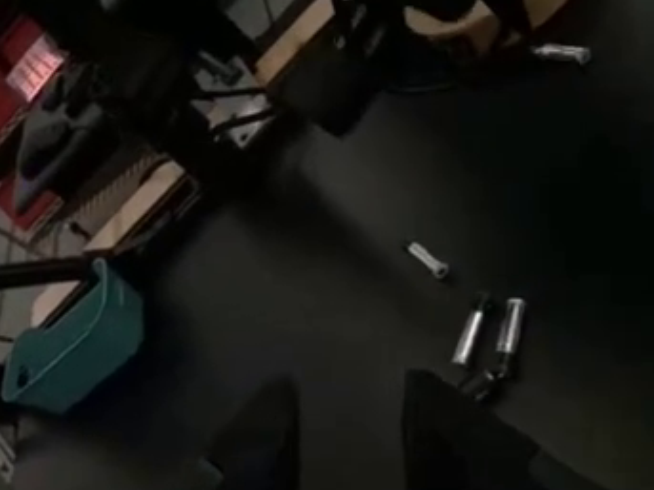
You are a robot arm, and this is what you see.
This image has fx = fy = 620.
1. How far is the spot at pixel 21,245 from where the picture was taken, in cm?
294.4 cm
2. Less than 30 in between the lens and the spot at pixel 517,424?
yes
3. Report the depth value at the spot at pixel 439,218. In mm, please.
418 mm
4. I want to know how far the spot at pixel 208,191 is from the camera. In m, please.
0.642 m
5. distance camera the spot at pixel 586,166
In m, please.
0.367 m
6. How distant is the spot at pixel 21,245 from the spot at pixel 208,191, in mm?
2685 mm
